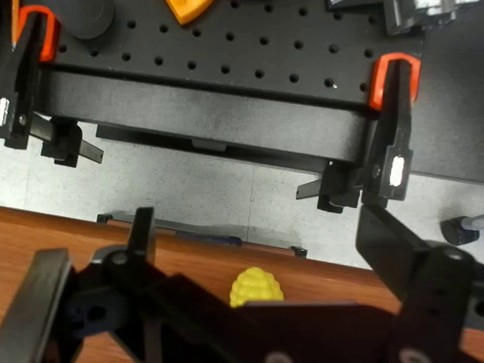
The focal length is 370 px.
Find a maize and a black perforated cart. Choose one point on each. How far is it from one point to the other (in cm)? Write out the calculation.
Maize: pixel (255, 286), depth ≈ 21.7 cm
Black perforated cart: pixel (221, 52), depth ≈ 28.3 cm
Offset in the image plane ≈ 16.0 cm
Depth offset = 28.3 − 21.7 = 6.6 cm
Total distance = √(offset in the image plane² + depth offset²) = √(16.0² + 6.6²) = 17.3 cm
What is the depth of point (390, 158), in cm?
24.3
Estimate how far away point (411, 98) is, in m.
0.270
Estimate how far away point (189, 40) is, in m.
0.285
